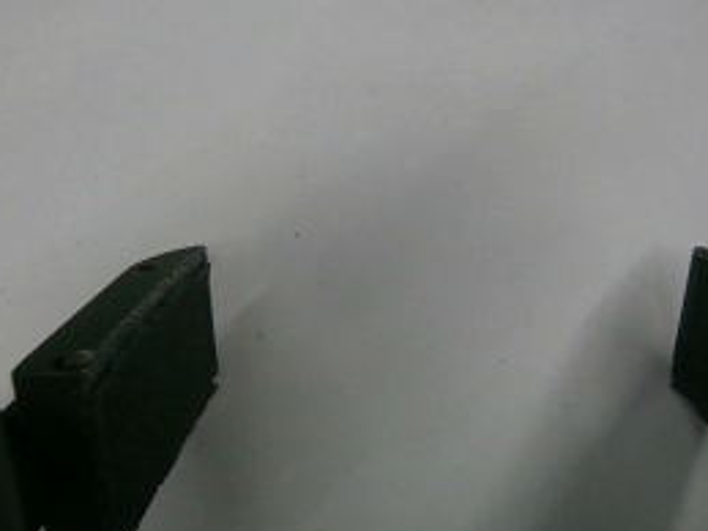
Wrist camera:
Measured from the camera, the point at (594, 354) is 4.2 inches away.
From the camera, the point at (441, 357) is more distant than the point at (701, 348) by 1.0 inches.
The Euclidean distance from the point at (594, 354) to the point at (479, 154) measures 1.9 inches.
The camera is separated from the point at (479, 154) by 4.9 inches.
